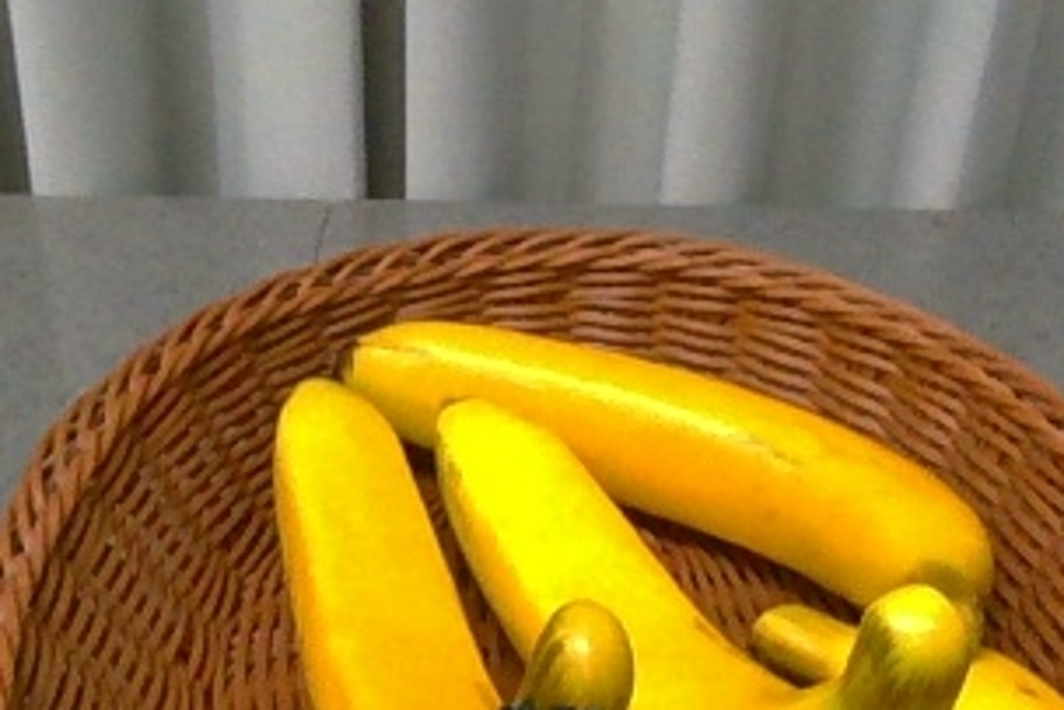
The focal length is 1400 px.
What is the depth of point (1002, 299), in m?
0.54
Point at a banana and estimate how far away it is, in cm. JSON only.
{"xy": [708, 452], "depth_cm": 36.4}
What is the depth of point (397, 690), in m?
0.28
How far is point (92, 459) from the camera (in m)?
0.32
